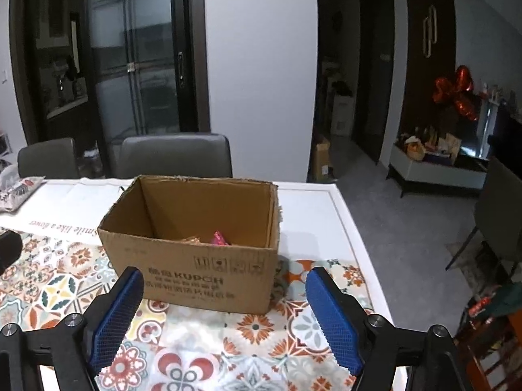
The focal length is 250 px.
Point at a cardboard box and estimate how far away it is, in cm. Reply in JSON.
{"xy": [211, 283], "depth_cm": 31.0}
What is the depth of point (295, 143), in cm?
139.3
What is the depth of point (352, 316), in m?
0.07
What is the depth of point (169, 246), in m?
0.28
